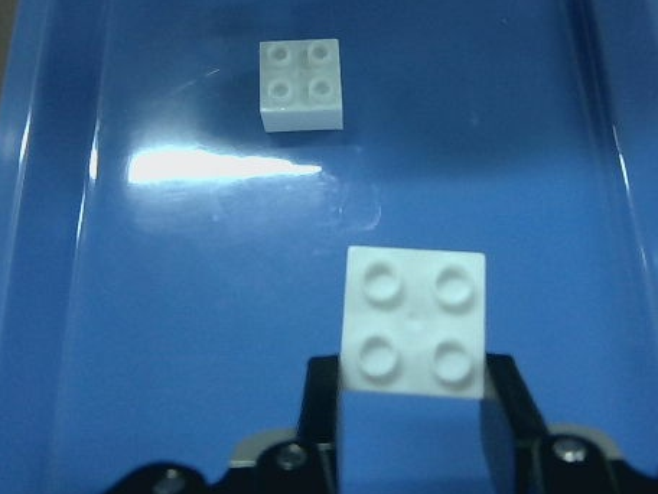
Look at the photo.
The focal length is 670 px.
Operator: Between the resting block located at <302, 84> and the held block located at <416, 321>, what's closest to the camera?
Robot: held block
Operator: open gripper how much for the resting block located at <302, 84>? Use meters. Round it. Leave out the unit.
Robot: 0.03
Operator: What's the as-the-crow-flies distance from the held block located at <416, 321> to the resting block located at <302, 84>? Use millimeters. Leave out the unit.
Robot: 134
